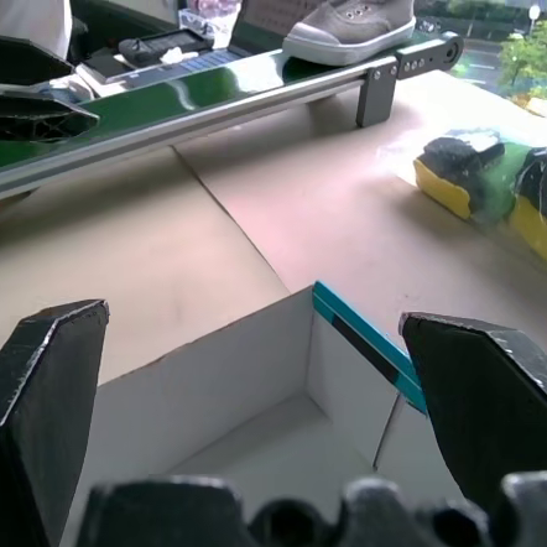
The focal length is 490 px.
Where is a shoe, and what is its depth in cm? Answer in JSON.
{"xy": [347, 30], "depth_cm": 49.7}
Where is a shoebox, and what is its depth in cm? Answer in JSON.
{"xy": [295, 401], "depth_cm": 30.7}
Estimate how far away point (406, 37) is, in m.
0.526
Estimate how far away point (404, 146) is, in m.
0.518
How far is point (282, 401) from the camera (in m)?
0.306
